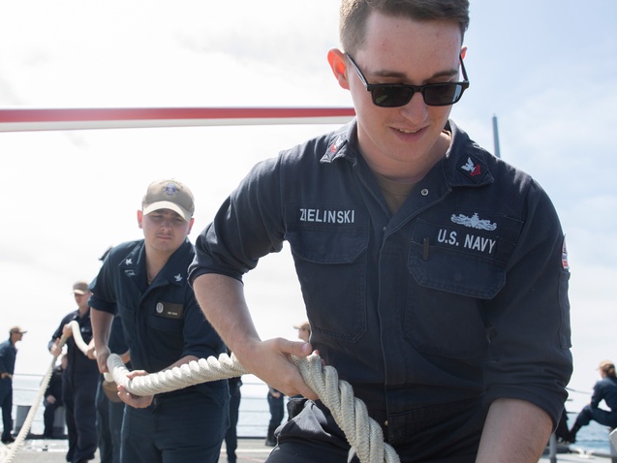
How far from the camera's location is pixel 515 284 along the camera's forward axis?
5.45 feet

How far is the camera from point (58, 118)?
3826mm

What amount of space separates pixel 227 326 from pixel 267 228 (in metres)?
0.29

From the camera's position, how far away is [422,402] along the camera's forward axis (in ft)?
5.56

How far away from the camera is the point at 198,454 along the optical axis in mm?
3050

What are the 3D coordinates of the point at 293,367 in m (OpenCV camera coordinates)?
(-0.04, 0.32, 1.62)

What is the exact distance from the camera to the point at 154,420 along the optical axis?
10.2ft

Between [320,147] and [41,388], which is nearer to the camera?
[320,147]

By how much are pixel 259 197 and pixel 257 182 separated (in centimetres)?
4

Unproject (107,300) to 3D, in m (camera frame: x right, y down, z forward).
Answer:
(-1.11, 0.38, 3.76)

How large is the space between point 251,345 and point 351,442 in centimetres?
38

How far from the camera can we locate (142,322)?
11.3 ft

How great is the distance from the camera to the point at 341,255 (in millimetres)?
1757

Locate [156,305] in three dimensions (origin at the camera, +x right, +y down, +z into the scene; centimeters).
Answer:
(-75, 37, 339)

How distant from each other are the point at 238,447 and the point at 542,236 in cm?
1091

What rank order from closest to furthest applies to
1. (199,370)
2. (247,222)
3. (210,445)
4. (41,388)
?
(247,222)
(199,370)
(210,445)
(41,388)

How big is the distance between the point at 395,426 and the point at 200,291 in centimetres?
63

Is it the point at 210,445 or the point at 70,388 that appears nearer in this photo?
the point at 210,445

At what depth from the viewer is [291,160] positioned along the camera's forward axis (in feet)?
6.29

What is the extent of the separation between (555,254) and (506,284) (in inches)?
5.1

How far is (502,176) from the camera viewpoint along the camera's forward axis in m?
1.78

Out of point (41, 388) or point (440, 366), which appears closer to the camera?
point (440, 366)

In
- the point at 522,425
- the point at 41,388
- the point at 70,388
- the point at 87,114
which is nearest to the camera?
the point at 522,425
